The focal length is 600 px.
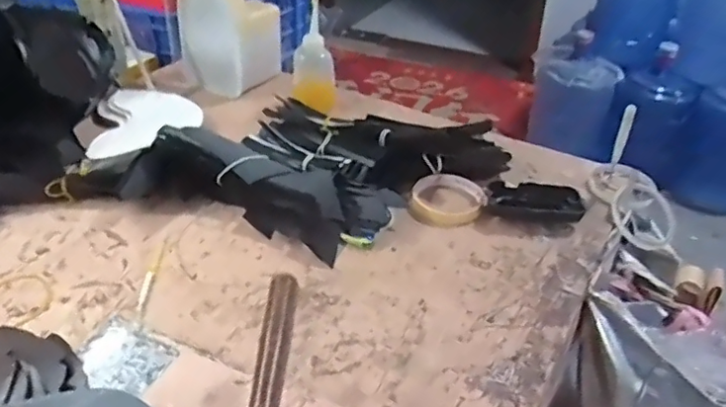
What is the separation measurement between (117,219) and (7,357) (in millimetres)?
234

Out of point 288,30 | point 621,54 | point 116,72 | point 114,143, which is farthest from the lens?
point 621,54

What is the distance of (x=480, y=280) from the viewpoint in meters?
0.608

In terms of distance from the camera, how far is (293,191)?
666 millimetres

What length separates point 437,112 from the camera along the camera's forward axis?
2.476m

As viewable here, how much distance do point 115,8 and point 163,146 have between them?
1.000 ft

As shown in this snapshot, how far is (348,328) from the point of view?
55.2 cm

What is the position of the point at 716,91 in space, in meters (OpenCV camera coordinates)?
(0.953, -0.303, 1.611)

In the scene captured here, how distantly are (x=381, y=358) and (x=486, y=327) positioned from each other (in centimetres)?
10.4

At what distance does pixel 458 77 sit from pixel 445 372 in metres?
1.983

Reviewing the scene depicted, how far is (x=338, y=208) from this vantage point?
2.128 feet

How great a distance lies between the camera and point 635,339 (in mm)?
615

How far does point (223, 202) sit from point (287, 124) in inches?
6.18

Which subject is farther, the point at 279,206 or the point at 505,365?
the point at 279,206

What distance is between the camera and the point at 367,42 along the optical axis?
2741 mm

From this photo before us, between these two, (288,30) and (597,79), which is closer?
(288,30)

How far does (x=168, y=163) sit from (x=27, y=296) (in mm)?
204

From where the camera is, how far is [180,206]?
0.704 m

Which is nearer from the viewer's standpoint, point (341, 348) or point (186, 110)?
point (341, 348)

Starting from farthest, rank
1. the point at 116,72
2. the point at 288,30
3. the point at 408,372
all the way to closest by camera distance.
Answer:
the point at 288,30, the point at 116,72, the point at 408,372

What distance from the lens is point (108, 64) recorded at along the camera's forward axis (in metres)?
0.894

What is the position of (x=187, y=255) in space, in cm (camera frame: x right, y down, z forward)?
(-18.5, 5.5, 63.1)

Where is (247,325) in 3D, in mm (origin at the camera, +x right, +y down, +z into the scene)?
(-108, 115, 561)
